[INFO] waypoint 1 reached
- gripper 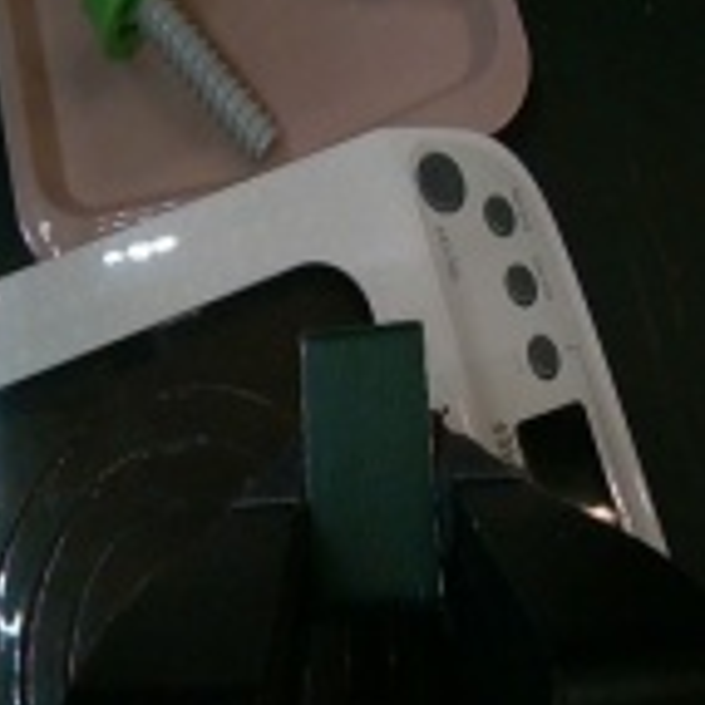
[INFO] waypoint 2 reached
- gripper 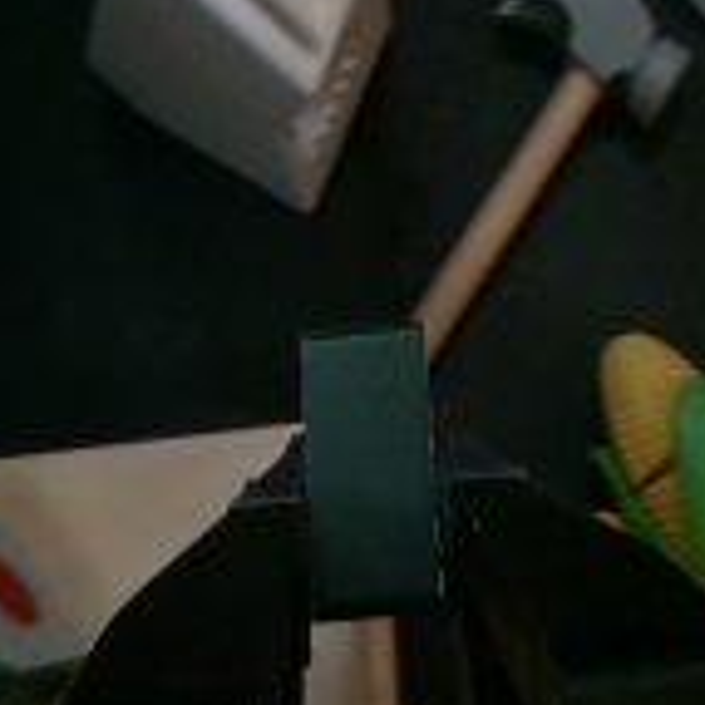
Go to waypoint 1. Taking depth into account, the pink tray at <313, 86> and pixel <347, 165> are 4.6 cm apart.
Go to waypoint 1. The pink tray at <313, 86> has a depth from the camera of 21.9 cm.
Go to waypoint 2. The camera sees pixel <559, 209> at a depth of 29.2 cm.
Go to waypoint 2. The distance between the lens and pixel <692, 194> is 28.8 cm.
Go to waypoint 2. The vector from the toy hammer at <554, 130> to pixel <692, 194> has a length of 5.7 cm.
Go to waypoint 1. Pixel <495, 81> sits 21.4 cm from the camera.
